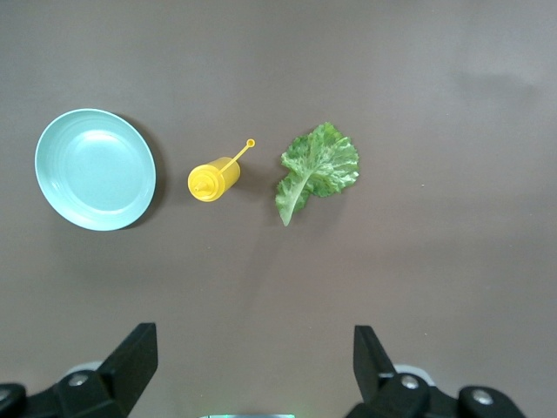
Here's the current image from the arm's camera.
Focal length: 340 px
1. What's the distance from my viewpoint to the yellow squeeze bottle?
~16.4 inches
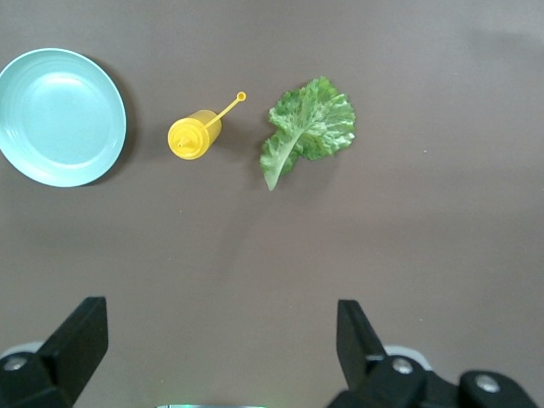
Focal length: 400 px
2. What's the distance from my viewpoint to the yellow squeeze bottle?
~17.1 inches
